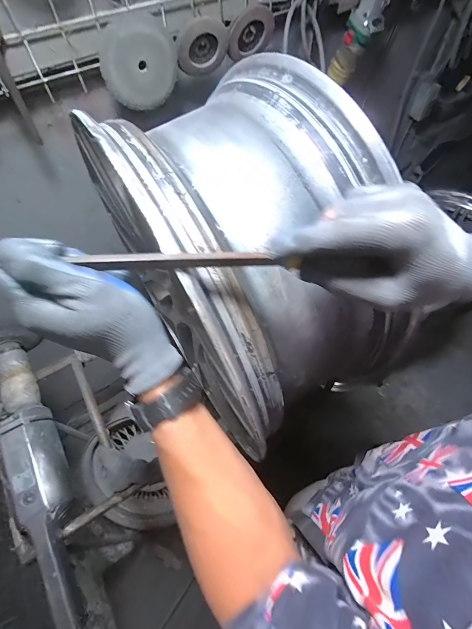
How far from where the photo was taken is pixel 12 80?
456 mm

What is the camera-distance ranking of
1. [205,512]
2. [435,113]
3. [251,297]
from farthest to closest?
[435,113] > [251,297] > [205,512]

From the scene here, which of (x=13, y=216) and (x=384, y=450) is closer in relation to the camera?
(x=384, y=450)

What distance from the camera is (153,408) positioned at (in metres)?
0.253

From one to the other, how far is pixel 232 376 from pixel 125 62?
1.820 ft

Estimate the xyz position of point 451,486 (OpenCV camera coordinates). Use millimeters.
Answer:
(162, 129, 234)

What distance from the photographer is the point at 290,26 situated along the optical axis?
0.606 metres

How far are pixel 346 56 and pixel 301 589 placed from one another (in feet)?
3.238

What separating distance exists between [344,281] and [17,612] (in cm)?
152.7

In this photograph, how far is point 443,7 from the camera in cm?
80.3

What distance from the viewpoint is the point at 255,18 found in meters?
0.556

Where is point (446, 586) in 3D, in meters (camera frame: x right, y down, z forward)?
(0.115, 0.149, 0.170)

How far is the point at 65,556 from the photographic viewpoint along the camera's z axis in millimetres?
511

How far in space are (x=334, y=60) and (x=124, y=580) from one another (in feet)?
5.447

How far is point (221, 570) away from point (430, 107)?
4.483 ft

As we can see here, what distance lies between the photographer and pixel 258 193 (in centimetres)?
32.0

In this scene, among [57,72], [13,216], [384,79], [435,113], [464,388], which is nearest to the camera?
[57,72]

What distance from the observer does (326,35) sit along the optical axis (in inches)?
28.04

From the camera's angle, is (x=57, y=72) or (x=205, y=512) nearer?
(x=205, y=512)

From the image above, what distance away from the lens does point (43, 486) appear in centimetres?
52.7

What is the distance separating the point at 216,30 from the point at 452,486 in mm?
700

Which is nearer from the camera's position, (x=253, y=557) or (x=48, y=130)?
(x=253, y=557)

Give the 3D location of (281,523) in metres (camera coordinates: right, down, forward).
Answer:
(0.040, 0.185, 0.276)
